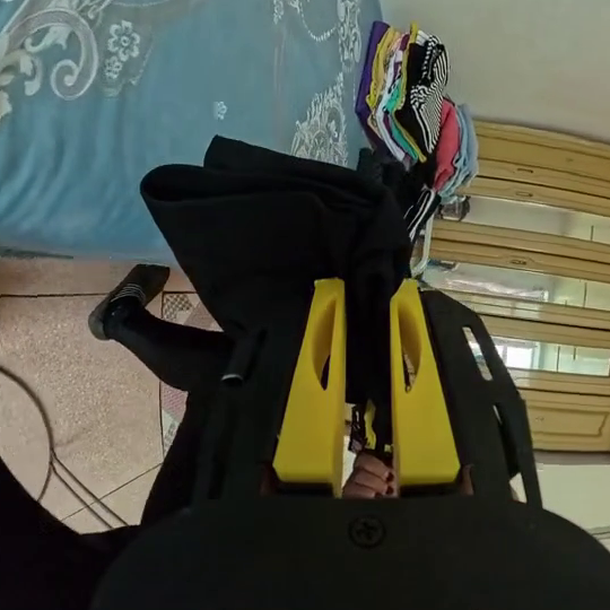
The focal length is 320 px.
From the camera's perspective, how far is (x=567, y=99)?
0.827 metres

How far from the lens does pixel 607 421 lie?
3.482 feet

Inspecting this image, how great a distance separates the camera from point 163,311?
90.0 cm

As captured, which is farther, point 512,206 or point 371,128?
point 512,206

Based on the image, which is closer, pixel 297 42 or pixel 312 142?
pixel 297 42

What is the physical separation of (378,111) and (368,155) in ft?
0.416

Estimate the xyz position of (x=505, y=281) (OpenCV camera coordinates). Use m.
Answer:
(0.925, -0.105, 1.269)

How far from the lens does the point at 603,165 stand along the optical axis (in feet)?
3.186

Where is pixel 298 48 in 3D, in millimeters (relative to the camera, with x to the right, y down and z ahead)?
(-30, -411, 414)

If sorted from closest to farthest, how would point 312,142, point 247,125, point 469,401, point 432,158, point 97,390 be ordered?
point 469,401 < point 247,125 < point 312,142 < point 97,390 < point 432,158

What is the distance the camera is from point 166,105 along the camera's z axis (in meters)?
0.243

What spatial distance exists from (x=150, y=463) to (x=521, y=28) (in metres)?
1.855

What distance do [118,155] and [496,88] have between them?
55.73 inches

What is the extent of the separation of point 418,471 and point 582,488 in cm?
195.2

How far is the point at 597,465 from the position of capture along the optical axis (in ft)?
3.371

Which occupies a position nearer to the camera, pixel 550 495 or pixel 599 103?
pixel 599 103

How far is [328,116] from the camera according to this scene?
57.5 cm

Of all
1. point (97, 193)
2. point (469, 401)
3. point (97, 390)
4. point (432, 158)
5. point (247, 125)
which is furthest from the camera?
point (432, 158)

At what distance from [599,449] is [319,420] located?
196.4 cm

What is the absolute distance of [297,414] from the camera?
76 mm

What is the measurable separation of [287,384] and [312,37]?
1.986 feet

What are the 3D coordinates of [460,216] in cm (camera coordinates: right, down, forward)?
(72.2, -42.3, 133.1)

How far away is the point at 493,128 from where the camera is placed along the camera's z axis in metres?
1.188
